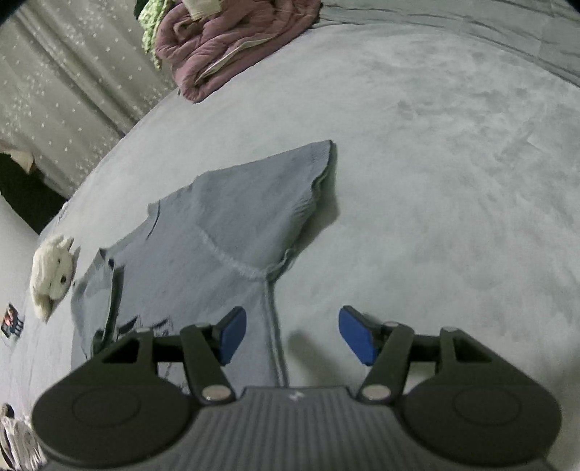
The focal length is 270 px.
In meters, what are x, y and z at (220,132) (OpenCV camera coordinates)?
(-0.134, -0.207, 0.433)

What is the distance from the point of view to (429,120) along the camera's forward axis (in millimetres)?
227

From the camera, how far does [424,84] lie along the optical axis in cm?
25.4

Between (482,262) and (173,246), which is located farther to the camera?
(173,246)

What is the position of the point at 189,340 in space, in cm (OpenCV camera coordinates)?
(-3.6, 3.1, 8.2)

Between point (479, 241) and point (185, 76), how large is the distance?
2.641 feet

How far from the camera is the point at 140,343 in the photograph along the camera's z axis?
7.5 centimetres

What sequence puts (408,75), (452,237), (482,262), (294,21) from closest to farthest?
1. (482,262)
2. (452,237)
3. (408,75)
4. (294,21)

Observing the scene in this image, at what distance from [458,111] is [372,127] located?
0.317ft

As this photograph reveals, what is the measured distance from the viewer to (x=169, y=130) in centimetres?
64.0

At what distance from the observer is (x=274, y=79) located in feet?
1.532

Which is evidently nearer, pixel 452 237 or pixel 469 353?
pixel 469 353

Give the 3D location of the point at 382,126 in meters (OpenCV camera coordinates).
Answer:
(0.090, -0.128, 0.252)

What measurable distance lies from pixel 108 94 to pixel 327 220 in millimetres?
2427

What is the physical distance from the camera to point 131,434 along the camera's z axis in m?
0.036

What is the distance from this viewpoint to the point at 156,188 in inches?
17.64

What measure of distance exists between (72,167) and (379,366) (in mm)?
2813

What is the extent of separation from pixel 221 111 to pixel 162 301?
0.426 m

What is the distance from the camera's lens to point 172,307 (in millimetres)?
253

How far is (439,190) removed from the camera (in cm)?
18.6

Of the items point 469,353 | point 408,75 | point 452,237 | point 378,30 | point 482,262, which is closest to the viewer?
point 469,353

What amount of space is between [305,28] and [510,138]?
0.751 metres

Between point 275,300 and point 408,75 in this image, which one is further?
point 408,75
